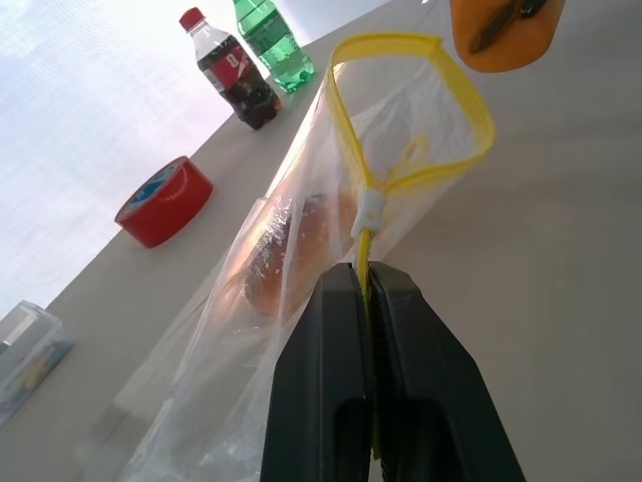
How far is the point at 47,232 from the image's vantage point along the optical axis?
736mm

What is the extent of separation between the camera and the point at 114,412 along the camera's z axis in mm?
287

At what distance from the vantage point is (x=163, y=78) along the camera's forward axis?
779mm

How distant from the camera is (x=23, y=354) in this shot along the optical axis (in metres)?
0.41

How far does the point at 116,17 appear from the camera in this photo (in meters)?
0.71

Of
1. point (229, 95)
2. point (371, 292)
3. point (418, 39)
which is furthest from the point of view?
point (229, 95)

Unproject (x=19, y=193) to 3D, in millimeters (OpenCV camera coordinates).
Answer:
(-524, -87, 680)

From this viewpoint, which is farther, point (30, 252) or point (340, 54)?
point (30, 252)

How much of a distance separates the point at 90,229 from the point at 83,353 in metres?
0.45

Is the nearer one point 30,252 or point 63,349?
point 63,349

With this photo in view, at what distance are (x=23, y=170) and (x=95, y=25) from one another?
0.28 m

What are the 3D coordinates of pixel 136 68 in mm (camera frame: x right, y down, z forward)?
(-350, -331, 745)

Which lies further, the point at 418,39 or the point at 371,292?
the point at 418,39

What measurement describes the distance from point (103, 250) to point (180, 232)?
9.25 inches

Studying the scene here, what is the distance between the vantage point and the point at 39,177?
69.2 centimetres

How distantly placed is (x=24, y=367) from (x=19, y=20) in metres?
0.56

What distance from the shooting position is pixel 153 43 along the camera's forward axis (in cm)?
75.1

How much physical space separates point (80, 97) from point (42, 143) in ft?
0.34

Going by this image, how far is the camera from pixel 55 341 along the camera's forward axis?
0.43 metres

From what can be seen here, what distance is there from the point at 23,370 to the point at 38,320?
51 millimetres

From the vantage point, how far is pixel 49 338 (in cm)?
42.4

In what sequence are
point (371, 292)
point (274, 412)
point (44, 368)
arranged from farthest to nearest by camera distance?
point (44, 368) → point (371, 292) → point (274, 412)

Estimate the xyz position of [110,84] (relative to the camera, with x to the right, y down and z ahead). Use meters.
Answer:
(-0.390, -0.293, 0.727)
